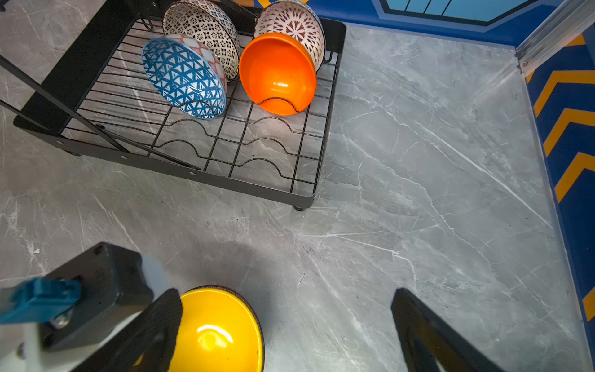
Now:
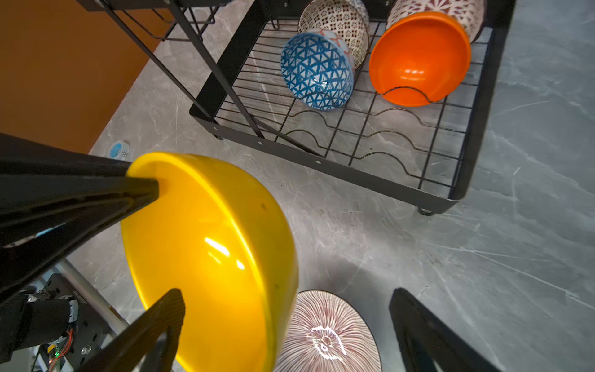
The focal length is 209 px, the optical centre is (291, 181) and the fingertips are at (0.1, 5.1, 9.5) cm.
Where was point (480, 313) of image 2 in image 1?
[342, 285]
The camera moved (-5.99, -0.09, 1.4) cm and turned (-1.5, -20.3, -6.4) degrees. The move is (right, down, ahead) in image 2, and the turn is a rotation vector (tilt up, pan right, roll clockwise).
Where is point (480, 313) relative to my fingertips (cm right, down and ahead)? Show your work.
In image 1: (342, 285)
Lens distortion: small
Corrected for the turn = (342, 285) rotated by (1.5, 20.3, 6.4) degrees = (416, 304)
Disparity in x = 416 - 480 = -64 px
Pixels from centre = 416 - 291 = 125 px
Depth = (focal length · move right - pixels from centre · move ahead) / disparity = (209 · (-5.99) - 125 · 1.4) / (-64) = (-1251.91 - 175) / (-64) = -1426.91 / (-64) = 22.3 cm
Right of the camera ≈ 20.3 cm
Down from the camera ≈ 13.3 cm
Offset = (right, down, depth) - fingertips = (20.3, 13.3, 22.3) - (0.1, 5.1, 9.5) = (20.2, 8.2, 12.8) cm
Between the fingers? no
